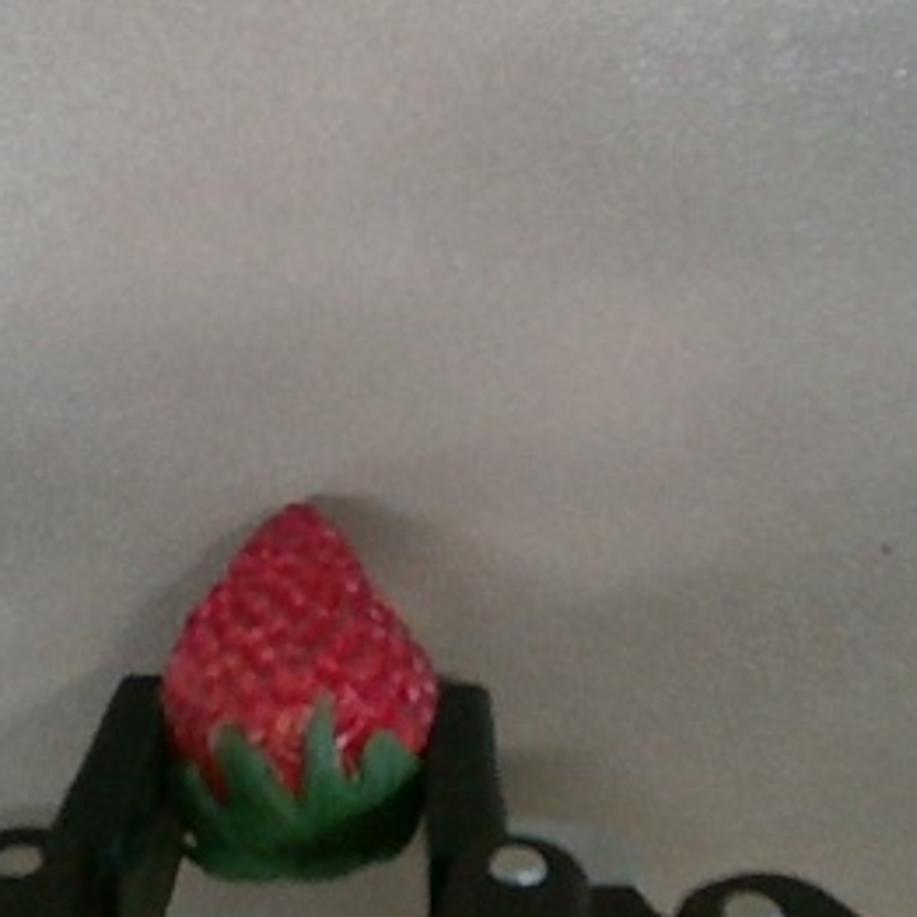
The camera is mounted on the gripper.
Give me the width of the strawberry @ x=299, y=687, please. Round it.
3 cm

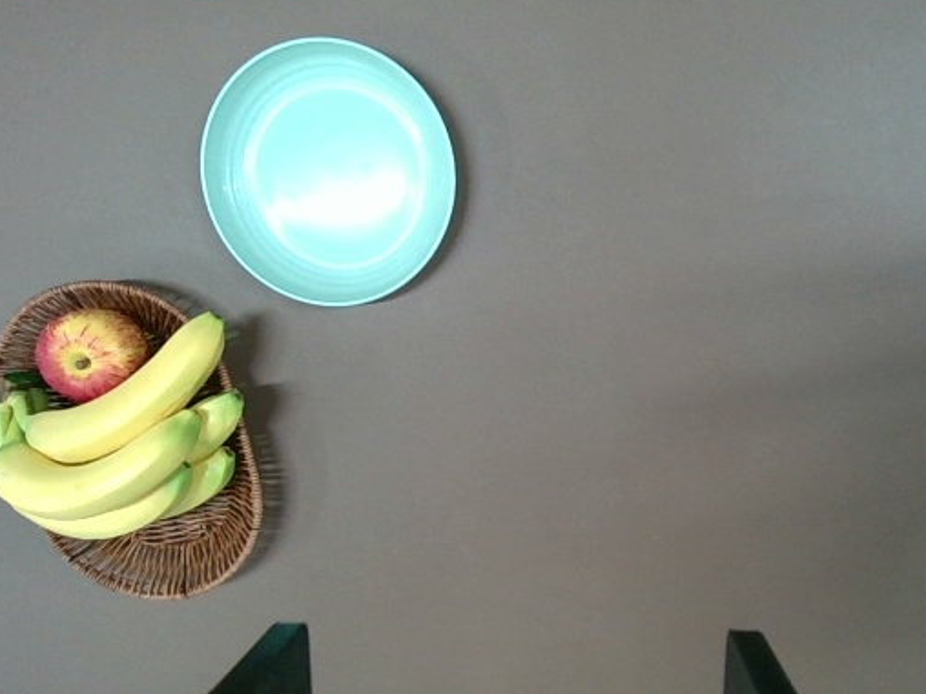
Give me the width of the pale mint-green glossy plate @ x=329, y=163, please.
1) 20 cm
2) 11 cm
1

